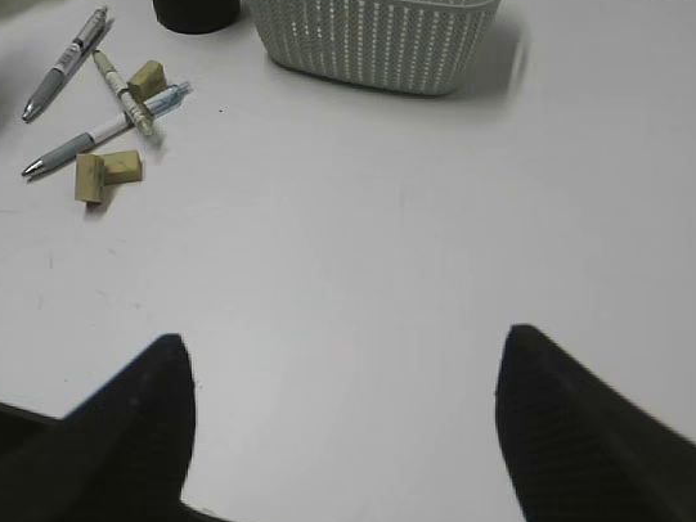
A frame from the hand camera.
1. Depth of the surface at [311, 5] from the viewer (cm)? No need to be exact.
47 cm.
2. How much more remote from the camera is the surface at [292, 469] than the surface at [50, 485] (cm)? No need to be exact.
27 cm.
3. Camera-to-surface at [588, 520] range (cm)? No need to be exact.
8 cm.
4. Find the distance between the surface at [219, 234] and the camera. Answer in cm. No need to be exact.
43 cm.
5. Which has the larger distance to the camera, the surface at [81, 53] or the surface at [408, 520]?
The surface at [81, 53].
